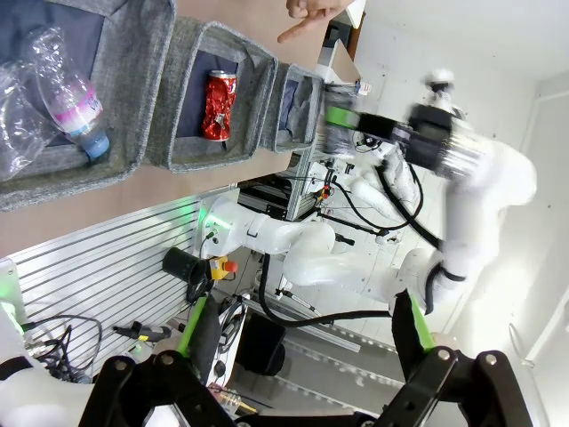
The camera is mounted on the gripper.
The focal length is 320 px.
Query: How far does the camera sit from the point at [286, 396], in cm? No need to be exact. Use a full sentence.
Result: The point at [286, 396] has a depth from the camera of 262 cm.
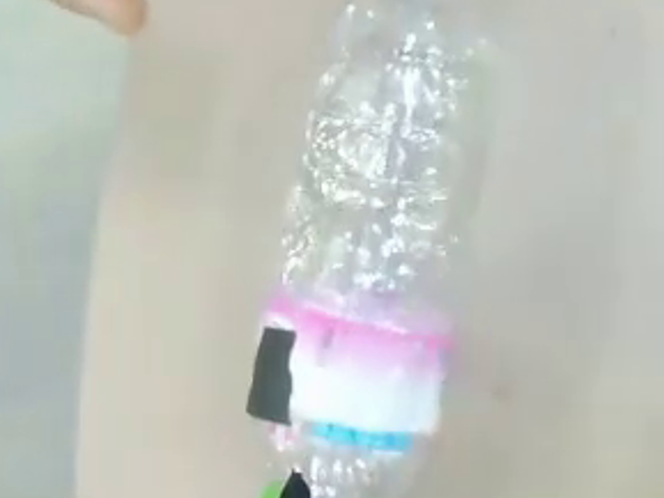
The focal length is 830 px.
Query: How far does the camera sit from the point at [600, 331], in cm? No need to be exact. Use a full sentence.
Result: The point at [600, 331] has a depth from the camera of 24 cm.
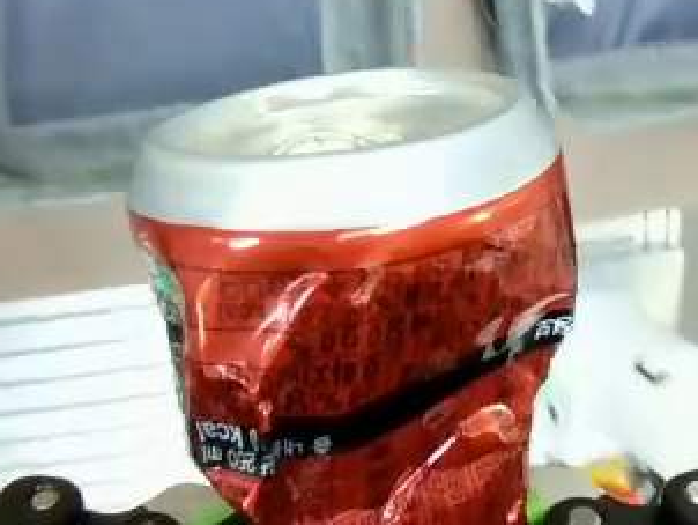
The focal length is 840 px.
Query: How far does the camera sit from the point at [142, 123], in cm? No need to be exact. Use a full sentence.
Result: The point at [142, 123] has a depth from the camera of 52 cm.
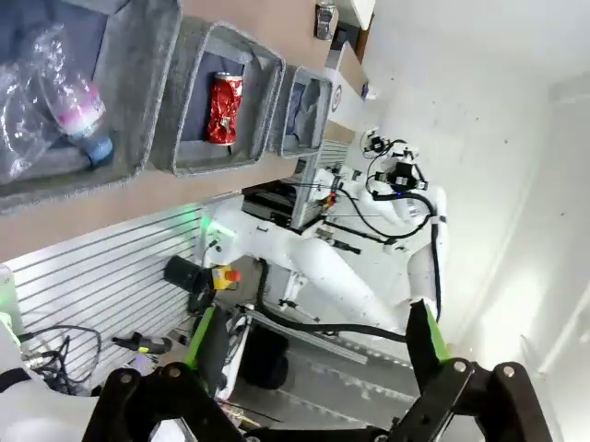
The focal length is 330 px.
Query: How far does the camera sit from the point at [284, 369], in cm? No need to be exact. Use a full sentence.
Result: The point at [284, 369] has a depth from the camera of 273 cm.
